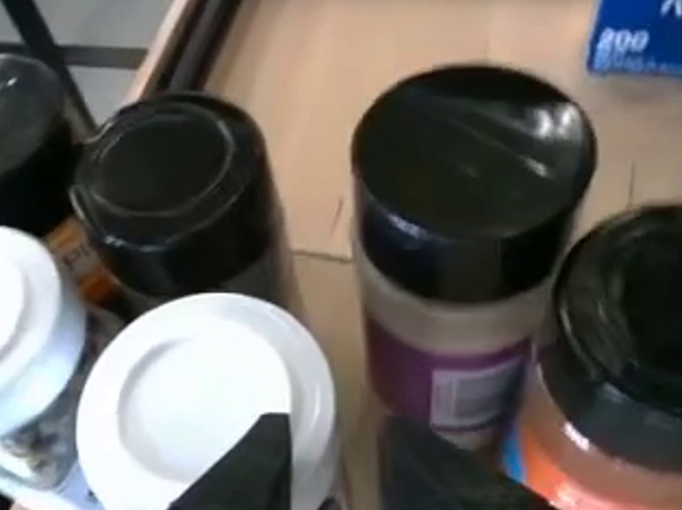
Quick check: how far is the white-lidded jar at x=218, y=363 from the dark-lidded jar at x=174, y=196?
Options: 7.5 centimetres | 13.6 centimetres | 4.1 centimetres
4.1 centimetres
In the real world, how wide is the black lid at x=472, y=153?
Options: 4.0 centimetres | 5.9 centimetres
4.0 centimetres
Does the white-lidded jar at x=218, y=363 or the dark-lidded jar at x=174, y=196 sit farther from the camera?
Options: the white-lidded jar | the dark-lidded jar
the dark-lidded jar
